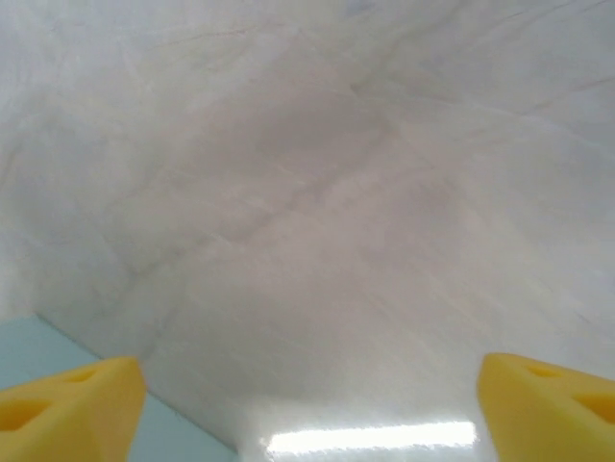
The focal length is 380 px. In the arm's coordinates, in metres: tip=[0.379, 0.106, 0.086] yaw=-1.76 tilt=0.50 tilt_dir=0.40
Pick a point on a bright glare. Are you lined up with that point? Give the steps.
Bright glare: pixel (449, 433)
Going straight down, the gripper lands at: (361, 301)
Offset right in the image: about 0.038 m
Offset up in the image: about -0.057 m
Image right, in the arm's axes = (cos(yaw), sin(yaw)) = (cos(-1.76), sin(-1.76)) = (-0.188, -0.982)
Image up, in the arm's axes = (-sin(yaw), cos(yaw)) = (0.982, -0.188)
Move = offset right * image right + offset up * image up = 0.038 * (-0.188, -0.982) + (-0.057) * (0.982, -0.188) = (-0.063, -0.027) m
Goal = tip + move = (0.379, 0.106) + (-0.063, -0.027) = (0.316, 0.079) m
Distance to move = sqrt((-0.063)^2 + (-0.027)^2) = 0.069 m
Lined up (within 0.02 m)? 0.069 >= 0.02, so no
